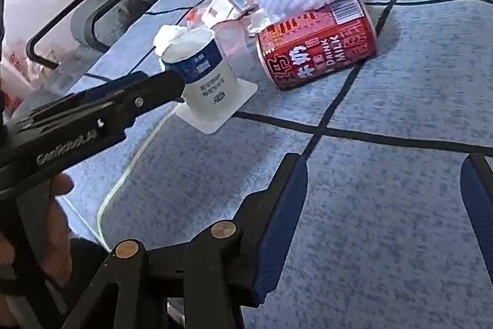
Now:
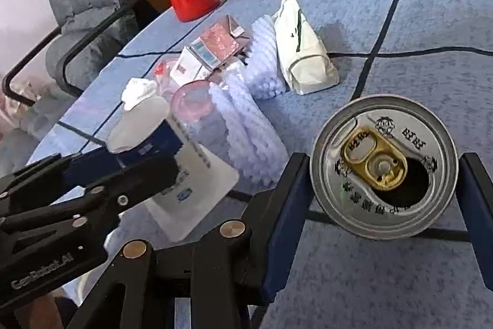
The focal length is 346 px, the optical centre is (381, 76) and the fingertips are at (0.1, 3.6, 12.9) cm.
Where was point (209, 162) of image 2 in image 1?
[236, 79]
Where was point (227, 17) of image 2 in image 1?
out of view
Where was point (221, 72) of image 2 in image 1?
[249, 15]
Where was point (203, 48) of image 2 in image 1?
out of view
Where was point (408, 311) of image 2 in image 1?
[412, 212]
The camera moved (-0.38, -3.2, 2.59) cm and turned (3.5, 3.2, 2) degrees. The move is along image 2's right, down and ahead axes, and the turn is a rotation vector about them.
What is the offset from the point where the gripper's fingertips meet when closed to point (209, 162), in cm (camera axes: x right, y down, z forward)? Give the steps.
In image 1: (236, 79)
Lens distortion: too large to triangulate
Depth by eye ≈ 17.8 cm
Right of the camera ≈ -10.0 cm
Down from the camera ≈ 5.0 cm
From the fingertips = (right, down, depth) − fingertips = (-10.0, 5.0, 17.8) − (0.1, 3.6, 12.9) = (-10.1, 1.4, 4.9) cm
Is that point where the fingertips would close? no
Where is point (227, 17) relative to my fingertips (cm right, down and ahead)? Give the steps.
In image 1: out of view, so can't triangulate
Depth by eye ≈ 31.4 cm
Right of the camera ≈ -15.2 cm
Down from the camera ≈ -5.8 cm
From the fingertips = (right, down, depth) − fingertips = (-15.2, -5.8, 31.4) − (0.1, 3.6, 12.9) = (-15.3, -9.4, 18.5) cm
Is that point where the fingertips would close? no
